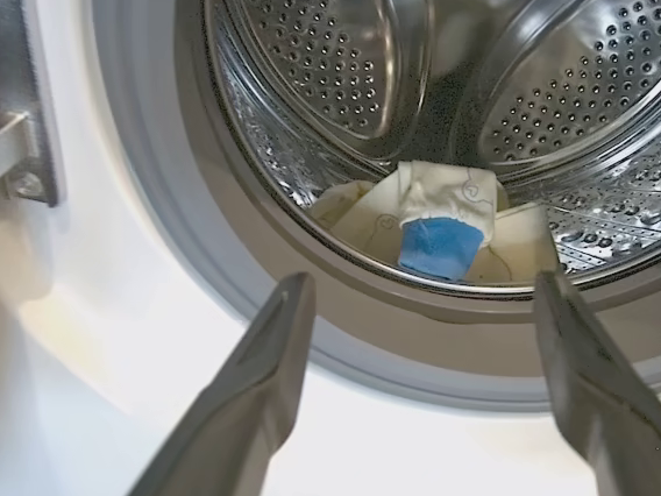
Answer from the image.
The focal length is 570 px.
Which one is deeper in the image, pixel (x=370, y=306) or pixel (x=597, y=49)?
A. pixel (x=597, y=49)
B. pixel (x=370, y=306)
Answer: A
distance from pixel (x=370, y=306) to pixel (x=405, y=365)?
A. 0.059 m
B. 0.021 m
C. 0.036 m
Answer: C
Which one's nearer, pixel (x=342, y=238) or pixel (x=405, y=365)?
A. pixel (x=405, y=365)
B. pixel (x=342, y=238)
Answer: A
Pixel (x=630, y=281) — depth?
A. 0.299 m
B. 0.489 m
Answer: A
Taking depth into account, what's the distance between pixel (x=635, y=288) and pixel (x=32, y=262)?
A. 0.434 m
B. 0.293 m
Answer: B
